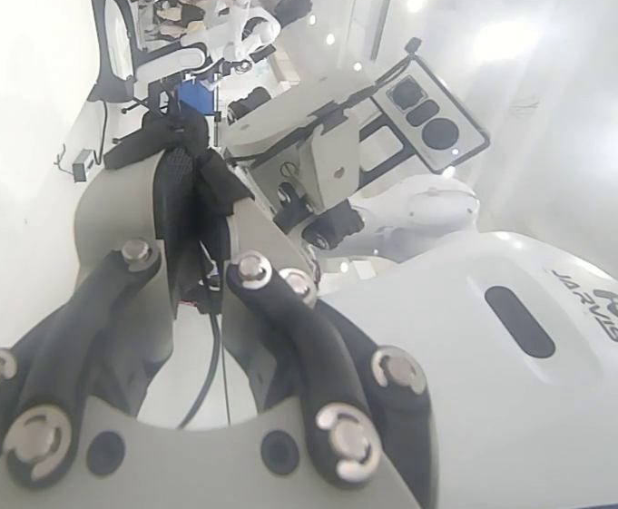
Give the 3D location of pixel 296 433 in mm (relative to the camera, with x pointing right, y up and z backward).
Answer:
(-4, -27, -74)

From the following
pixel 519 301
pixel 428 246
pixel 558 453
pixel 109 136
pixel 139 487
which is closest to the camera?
pixel 139 487

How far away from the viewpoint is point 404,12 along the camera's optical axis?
5662 mm

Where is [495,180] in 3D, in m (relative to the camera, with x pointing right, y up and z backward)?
(2.067, 0.958, -5.334)

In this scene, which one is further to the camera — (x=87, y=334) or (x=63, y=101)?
(x=63, y=101)

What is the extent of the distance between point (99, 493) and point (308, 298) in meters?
0.052

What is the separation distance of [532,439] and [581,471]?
3.0 centimetres

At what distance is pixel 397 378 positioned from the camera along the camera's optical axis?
0.087 metres

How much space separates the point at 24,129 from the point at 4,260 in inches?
5.71

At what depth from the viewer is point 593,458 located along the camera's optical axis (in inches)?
15.30

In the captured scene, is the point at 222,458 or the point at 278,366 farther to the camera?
the point at 278,366

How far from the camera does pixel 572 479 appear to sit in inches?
15.32

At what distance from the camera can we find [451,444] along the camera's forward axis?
403 mm

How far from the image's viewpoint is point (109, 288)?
0.282ft

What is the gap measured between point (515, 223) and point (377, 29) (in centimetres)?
330.5

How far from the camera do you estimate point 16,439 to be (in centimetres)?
6.0

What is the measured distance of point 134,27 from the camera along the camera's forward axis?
2127 millimetres

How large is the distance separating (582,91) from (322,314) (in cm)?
517.7

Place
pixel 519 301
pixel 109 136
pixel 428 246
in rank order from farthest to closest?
pixel 109 136
pixel 428 246
pixel 519 301

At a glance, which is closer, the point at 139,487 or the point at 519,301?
the point at 139,487

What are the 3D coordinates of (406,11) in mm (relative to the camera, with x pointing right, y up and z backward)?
(1360, 3458, -5644)

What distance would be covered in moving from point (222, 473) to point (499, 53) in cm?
567.2

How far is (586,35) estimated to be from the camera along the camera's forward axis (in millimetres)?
4154
